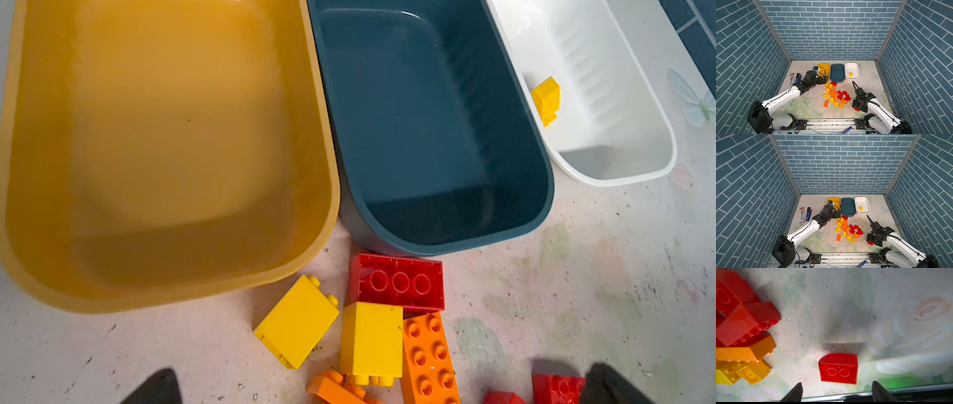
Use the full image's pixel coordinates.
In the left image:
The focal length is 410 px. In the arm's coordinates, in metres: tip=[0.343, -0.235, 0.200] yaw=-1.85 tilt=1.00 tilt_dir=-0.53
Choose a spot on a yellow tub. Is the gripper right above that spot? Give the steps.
Yellow tub: pixel (25, 101)
Where the gripper would land: (262, 381)
Gap right in the image ~ -0.144 m
Gap up in the image ~ 0.122 m
Image right, in the arm's axes = (cos(yaw), sin(yaw)) = (cos(-1.85), sin(-1.85)) = (-0.276, -0.961)
Image up, in the arm's axes = (-sin(yaw), cos(yaw)) = (0.961, -0.276)
Move = gap right * image right + gap up * image up = -0.144 * (-0.276, -0.961) + 0.122 * (0.961, -0.276) = (0.157, 0.105) m
Goal = tip + move = (0.343, -0.235) + (0.157, 0.105) = (0.500, -0.130) m
Length of the move = sqrt(0.157**2 + 0.105**2) = 0.189 m
Lined up (within 0.02 m)? 0.189 >= 0.02, so no
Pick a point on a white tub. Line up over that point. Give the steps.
White tub: pixel (632, 101)
Where the gripper would land: (262, 381)
Gap right in the image ~ 0.325 m
Gap up in the image ~ 0.225 m
Image right, in the arm's axes = (cos(yaw), sin(yaw)) = (cos(-1.85), sin(-1.85)) = (-0.276, -0.961)
Image up, in the arm's axes = (-sin(yaw), cos(yaw)) = (0.961, -0.276)
Move = gap right * image right + gap up * image up = 0.325 * (-0.276, -0.961) + 0.225 * (0.961, -0.276) = (0.127, -0.374) m
Goal = tip + move = (0.343, -0.235) + (0.127, -0.374) = (0.470, -0.609) m
Length of the move = sqrt(0.127**2 + (-0.374)**2) = 0.395 m
Lined up to begin with (within 0.02 m)? 0.395 >= 0.02, so no
